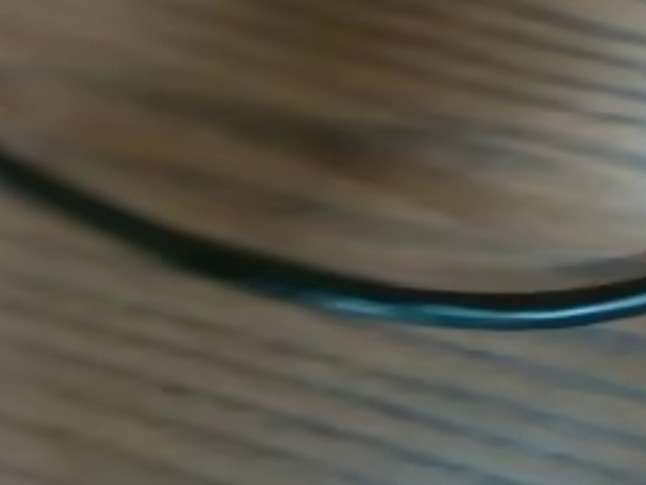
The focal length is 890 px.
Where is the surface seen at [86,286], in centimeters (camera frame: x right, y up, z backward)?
(-3.6, -0.7, -14.9)

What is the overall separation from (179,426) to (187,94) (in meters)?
0.052

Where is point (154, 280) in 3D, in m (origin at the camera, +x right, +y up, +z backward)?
(-0.025, -0.006, -0.145)

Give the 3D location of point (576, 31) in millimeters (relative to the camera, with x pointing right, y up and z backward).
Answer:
(34, 29, -117)

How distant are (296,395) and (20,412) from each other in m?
0.048

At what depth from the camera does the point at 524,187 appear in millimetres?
123

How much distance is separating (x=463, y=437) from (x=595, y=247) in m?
0.035

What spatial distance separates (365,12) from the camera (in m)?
0.126

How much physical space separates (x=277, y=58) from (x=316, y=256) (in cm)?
2.9

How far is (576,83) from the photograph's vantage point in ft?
0.388

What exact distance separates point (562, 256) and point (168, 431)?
0.228 ft

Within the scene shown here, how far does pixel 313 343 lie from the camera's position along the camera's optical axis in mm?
139

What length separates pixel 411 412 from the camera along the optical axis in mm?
135

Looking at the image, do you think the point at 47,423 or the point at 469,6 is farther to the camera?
the point at 47,423

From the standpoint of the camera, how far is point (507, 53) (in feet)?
0.397

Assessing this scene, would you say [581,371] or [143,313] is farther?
[143,313]

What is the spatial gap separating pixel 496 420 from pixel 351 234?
35mm

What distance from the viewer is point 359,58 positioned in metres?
0.127

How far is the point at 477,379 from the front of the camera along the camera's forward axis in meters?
0.131

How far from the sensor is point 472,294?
0.422ft

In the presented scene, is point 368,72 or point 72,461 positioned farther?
point 72,461
